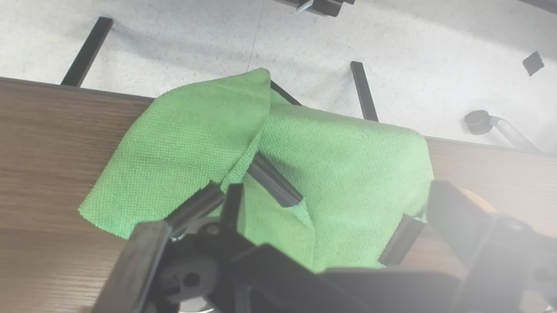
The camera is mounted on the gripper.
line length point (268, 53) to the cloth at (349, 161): 28.3 inches
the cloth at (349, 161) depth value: 8.8 inches
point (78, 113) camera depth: 8.8 inches
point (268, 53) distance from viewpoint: 34.9 inches
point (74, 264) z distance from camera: 10.1 inches
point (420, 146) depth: 9.3 inches
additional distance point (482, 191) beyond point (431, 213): 4.2 inches
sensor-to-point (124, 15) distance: 32.7 inches
